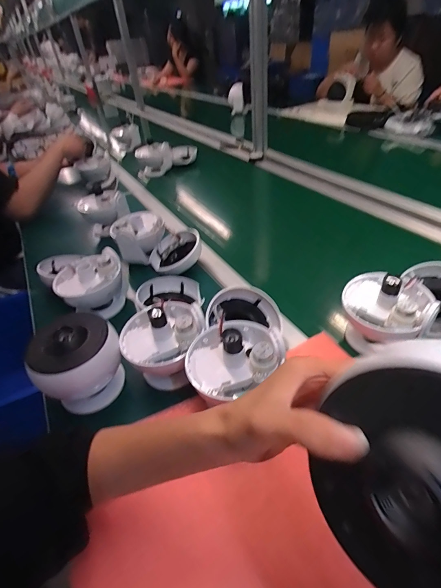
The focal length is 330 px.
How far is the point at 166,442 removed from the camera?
0.246 m

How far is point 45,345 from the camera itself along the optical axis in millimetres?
416

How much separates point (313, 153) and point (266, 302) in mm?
1578

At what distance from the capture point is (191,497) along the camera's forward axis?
35.0cm

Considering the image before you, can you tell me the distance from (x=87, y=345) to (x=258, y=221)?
104.5 cm

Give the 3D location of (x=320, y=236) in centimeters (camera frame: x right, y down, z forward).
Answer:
(40.5, -23.3, 132.1)

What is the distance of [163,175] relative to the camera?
116.4 centimetres

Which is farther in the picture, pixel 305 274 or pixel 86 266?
pixel 305 274

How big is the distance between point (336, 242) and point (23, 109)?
1.972 metres

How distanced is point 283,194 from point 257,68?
1.373 feet

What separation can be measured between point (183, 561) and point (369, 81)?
75.68 inches

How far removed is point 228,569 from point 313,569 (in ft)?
0.261

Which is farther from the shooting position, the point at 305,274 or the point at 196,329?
the point at 305,274

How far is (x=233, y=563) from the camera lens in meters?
0.315

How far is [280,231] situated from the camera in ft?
4.418

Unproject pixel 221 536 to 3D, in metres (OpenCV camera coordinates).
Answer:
(0.001, 0.247, 0.331)

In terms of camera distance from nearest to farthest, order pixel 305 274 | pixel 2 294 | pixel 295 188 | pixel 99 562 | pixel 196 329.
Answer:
pixel 99 562, pixel 196 329, pixel 2 294, pixel 295 188, pixel 305 274

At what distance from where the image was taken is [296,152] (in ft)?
5.986

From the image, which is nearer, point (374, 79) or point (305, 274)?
point (305, 274)

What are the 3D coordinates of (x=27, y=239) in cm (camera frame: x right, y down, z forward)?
(-62.3, -17.7, 104.8)

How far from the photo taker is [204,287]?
2.146ft

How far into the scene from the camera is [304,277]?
1.390 metres

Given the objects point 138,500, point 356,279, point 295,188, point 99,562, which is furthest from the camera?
point 295,188
